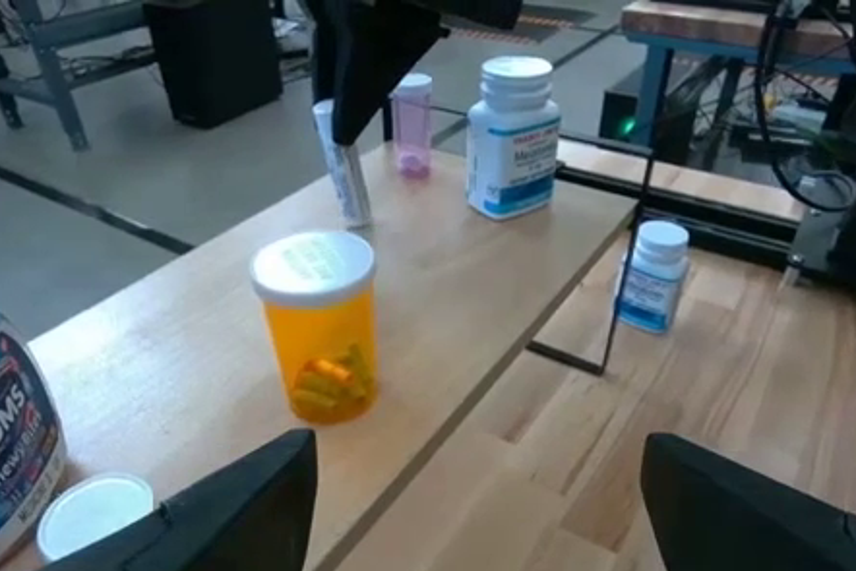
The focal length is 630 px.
**If a sensor reports each object's distance from the lens in meters, which reading would be lower, the white cap at (312, 270) or the pink vial?
1) the pink vial 2) the white cap**
2)

**Sweeping your eyes right to left across the picture, which one do you see second, the white bottle at (516, 115) or the white cap at (312, 270)?
1) the white cap 2) the white bottle**
1)

**To stop the white cap at (312, 270) from being pushed sideways into the white bottle at (516, 115), which side of the white cap at (312, 270) should a stopper go on, left or right, as the camera sees it?
1) left 2) right**
2)

**If the white bottle at (516, 115) and the white cap at (312, 270) were lined up directly in front of the lens without changing how far each is from it, which would be at least partly hidden, the white bottle at (516, 115) or the white cap at (312, 270)?
1) the white cap 2) the white bottle**
2)

